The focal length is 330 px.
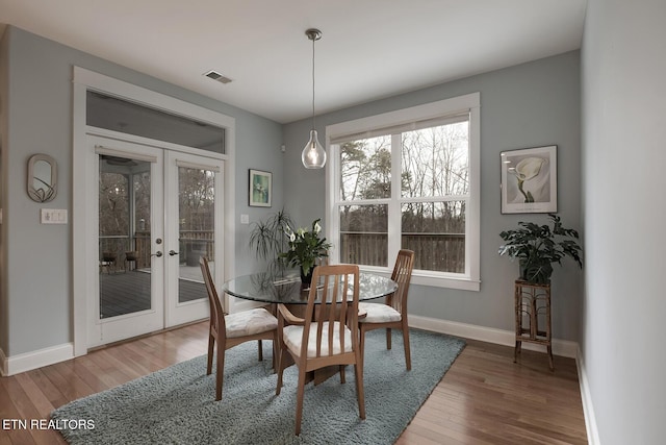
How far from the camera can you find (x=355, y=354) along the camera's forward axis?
80.2 inches

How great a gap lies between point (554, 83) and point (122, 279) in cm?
461

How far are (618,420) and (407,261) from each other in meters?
1.75

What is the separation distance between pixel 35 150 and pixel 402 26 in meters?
3.20

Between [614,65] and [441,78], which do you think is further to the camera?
[441,78]

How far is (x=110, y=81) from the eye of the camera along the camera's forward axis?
125 inches

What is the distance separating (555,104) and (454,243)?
5.32 ft

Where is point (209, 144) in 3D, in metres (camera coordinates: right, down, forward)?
(-1.57, -0.99, 4.15)

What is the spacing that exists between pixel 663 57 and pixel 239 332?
93.2 inches

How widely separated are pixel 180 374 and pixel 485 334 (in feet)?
9.42

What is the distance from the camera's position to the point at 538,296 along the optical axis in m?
3.01

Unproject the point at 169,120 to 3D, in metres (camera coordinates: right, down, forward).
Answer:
(-1.88, -1.17, 3.74)

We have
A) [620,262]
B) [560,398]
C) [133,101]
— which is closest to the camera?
[620,262]

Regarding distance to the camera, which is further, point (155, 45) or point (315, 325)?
point (155, 45)

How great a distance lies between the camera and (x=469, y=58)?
10.2 ft

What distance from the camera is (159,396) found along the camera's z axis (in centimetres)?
226

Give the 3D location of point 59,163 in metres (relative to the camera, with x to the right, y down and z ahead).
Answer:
(-2.41, -0.52, 2.88)

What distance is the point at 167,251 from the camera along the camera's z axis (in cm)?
371

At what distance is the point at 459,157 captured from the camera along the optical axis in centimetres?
362

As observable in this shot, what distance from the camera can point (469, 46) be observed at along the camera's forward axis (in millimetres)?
2883

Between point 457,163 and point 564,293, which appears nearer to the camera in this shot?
point 564,293

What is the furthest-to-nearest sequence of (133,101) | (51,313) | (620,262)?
(133,101) → (51,313) → (620,262)

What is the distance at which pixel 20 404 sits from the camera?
2.18 metres
